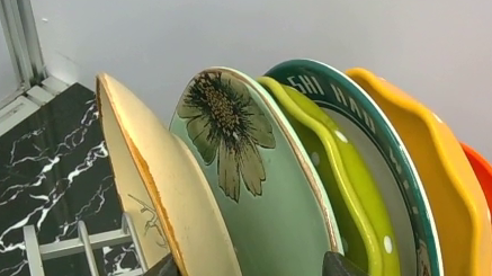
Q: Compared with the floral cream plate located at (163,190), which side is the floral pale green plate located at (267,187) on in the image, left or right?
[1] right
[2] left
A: 1
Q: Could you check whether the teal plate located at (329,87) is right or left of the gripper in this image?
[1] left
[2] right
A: 2
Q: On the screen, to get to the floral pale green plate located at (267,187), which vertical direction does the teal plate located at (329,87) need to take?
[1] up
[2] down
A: 2
